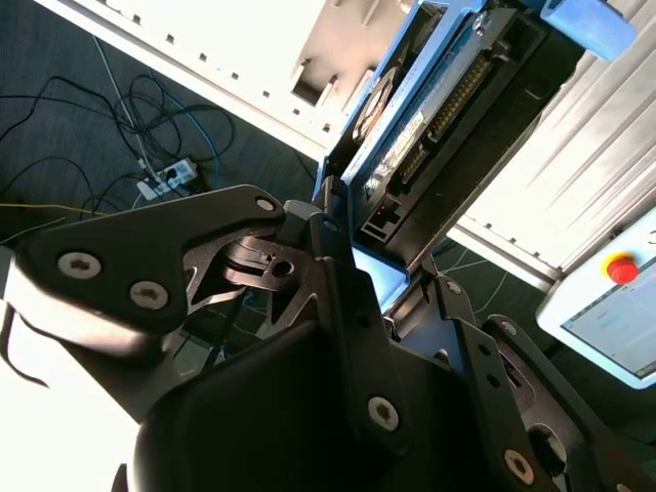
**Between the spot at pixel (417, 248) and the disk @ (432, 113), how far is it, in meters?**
About 0.04 meters, straight-line.

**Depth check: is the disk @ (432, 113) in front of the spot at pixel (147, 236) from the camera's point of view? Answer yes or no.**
no

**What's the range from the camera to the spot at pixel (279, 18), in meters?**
It's about 0.42 meters away.

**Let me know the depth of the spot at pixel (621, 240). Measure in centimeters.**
About 47 centimeters from the camera.

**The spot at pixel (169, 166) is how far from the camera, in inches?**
Estimated at 54 inches.

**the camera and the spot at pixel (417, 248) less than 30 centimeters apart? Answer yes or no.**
yes

